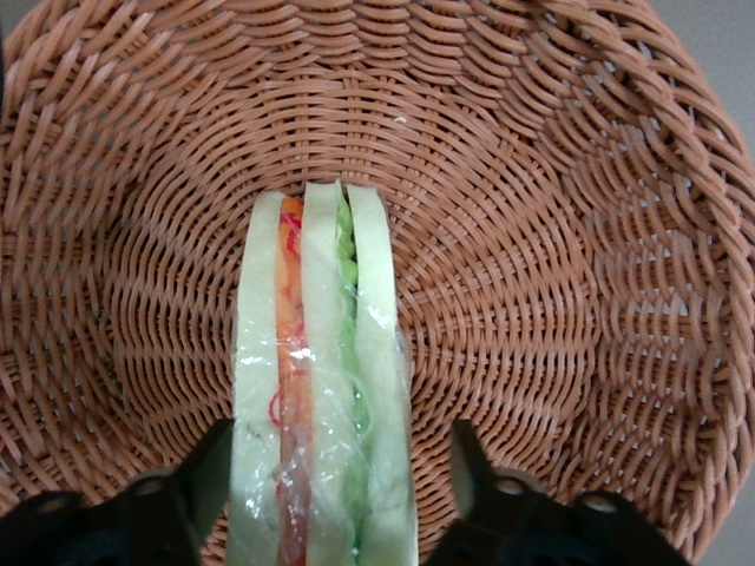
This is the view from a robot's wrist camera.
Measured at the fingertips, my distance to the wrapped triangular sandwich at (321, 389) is 0.04 meters.
